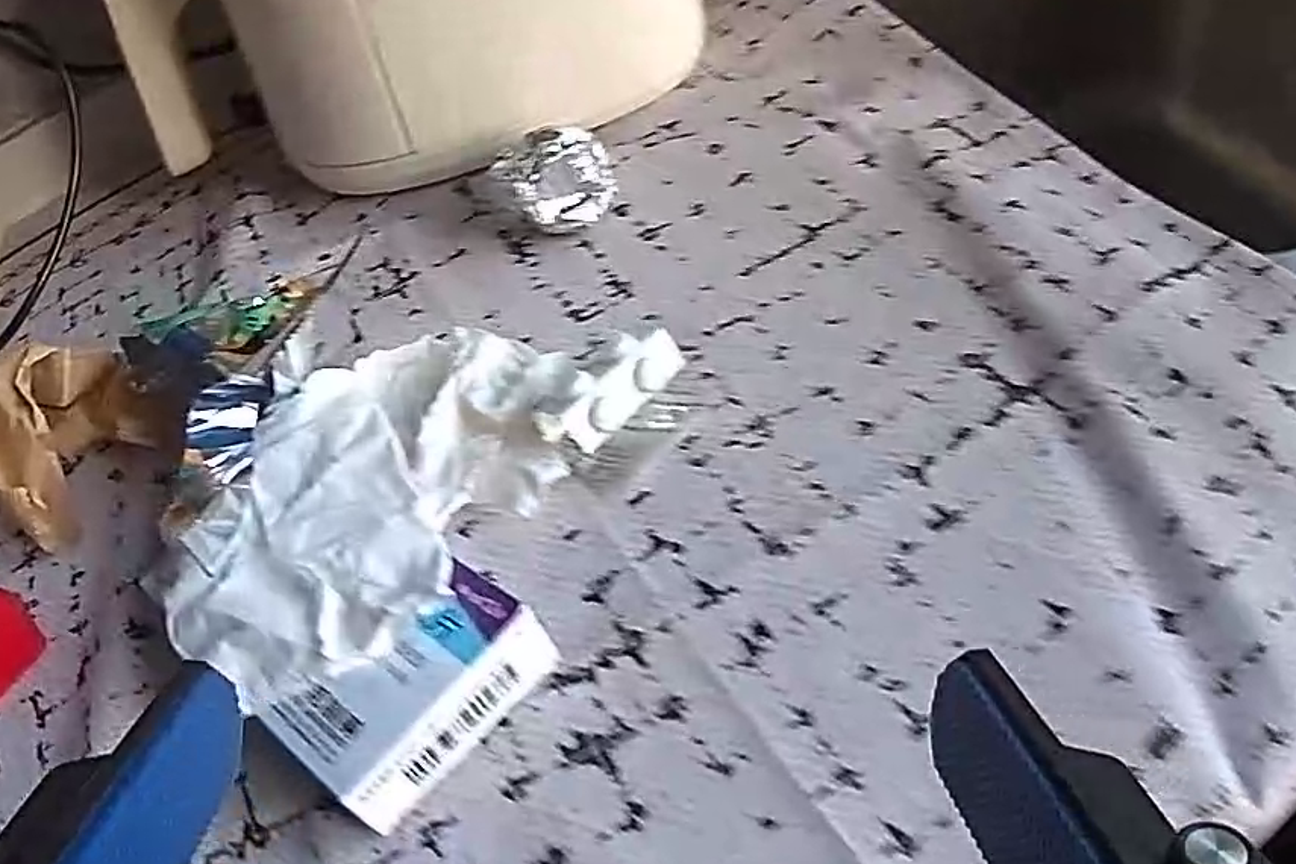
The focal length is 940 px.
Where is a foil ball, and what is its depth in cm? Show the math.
Position in the image: (557, 172)
Edge pixels: (513, 216), (603, 144)
Apparent size = √((603 − 513)² + (216 − 144)²) = 115 px
True size ≈ 4.4 cm
Distance = focal length × true size / apparent size = 940 × 4.4 / 115 = 36.0 cm
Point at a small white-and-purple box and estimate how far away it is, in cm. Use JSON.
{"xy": [429, 698], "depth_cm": 20.3}
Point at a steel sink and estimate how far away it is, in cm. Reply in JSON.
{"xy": [1189, 90], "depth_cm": 51.0}
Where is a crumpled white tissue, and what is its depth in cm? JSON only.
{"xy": [417, 467], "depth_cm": 26.8}
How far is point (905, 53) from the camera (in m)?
0.381
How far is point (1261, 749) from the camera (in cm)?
16.4
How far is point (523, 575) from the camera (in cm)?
25.2
